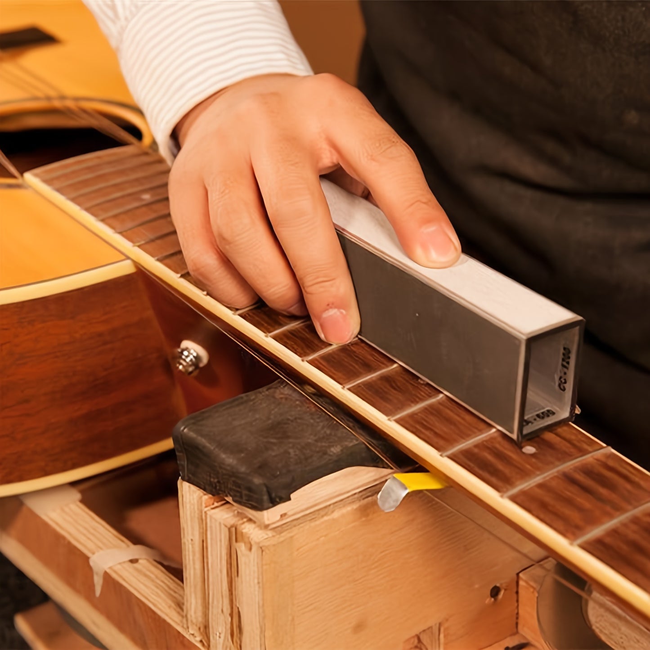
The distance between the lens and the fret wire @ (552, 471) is 48.8 cm.
